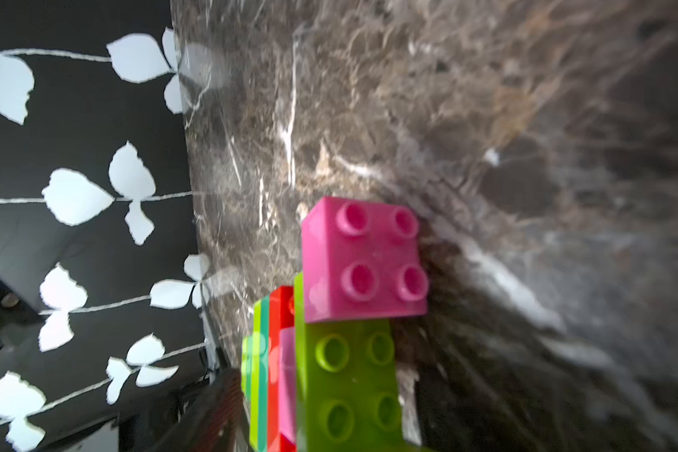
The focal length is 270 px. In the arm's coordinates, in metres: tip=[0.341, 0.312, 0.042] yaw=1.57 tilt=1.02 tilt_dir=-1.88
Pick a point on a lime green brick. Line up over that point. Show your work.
Lime green brick: pixel (347, 385)
Going straight down, the gripper lands at: (389, 348)
Error right in the picture ≈ 0.014 m (as if seen from straight overhead; perspective puts the point's pixel left of the landing spot)
Error up in the picture ≈ 0.009 m (as if seen from straight overhead; perspective puts the point's pixel below the landing spot)
Picture right, in the arm's axes = (cos(yaw), sin(yaw)) = (cos(1.57), sin(1.57)) = (0.001, 1.000)
Picture up, in the arm's axes = (-sin(yaw), cos(yaw)) = (-1.000, 0.001)
Move = error right × picture right + error up × picture up = 0.014 × (0.001, 1.000) + 0.009 × (-1.000, 0.001) = (-0.009, 0.014) m
Target = tip + move = (0.341, 0.312) + (-0.009, 0.014) = (0.332, 0.326) m
Distance to move = √((-0.009)² + 0.014²) = 0.017 m
Lined up before the move (within 0.02 m)? 0.017 < 0.02, so yes
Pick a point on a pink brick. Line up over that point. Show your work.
Pink brick: pixel (366, 278)
Going straight down, the gripper lands at: (389, 348)
Error right in the picture ≈ 0.018 m (as if seen from straight overhead; perspective puts the point's pixel left of the landing spot)
Error up in the picture ≈ 0.041 m
Picture right, in the arm's axes = (cos(yaw), sin(yaw)) = (cos(1.57), sin(1.57)) = (0.001, 1.000)
Picture up, in the arm's axes = (-sin(yaw), cos(yaw)) = (-1.000, 0.001)
Move = error right × picture right + error up × picture up = 0.018 × (0.001, 1.000) + 0.041 × (-1.000, 0.001) = (-0.041, 0.018) m
Target = tip + move = (0.341, 0.312) + (-0.041, 0.018) = (0.300, 0.330) m
Distance to move = √((-0.041)² + 0.018²) = 0.045 m
Lined up before the move (within 0.02 m)? 0.045 ≥ 0.02, so no
